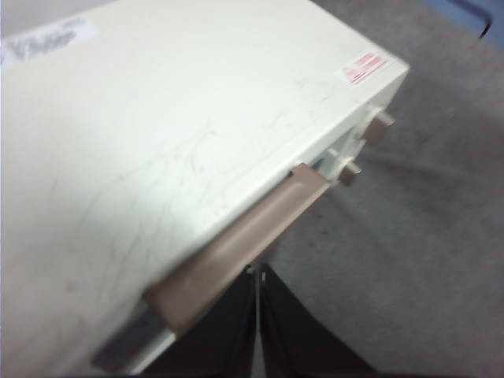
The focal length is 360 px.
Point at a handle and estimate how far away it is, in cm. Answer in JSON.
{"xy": [181, 295], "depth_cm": 19.1}
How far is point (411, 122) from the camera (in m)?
0.576
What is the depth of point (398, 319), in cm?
39.6
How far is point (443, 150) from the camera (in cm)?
55.0
